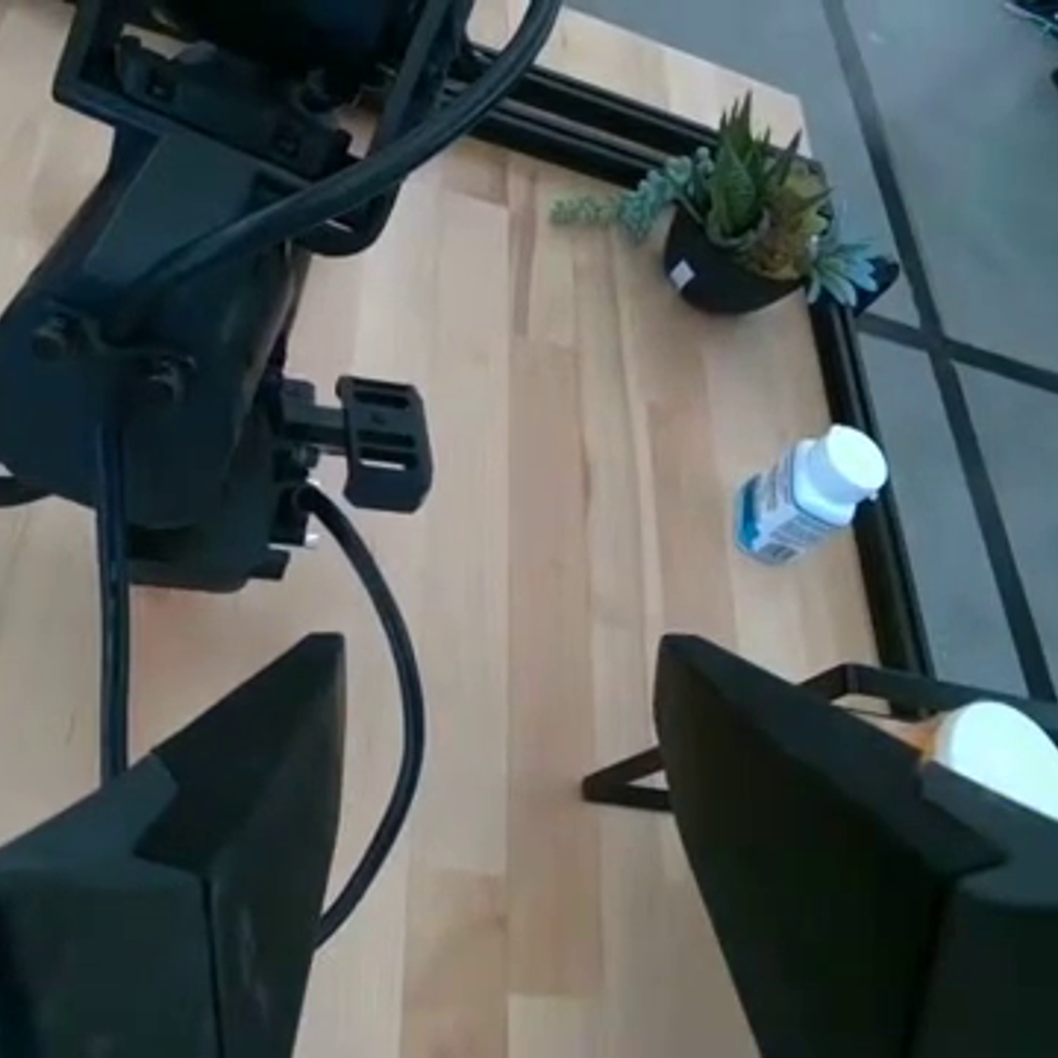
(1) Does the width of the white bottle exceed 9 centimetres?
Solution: no
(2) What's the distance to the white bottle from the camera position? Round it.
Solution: 52 centimetres
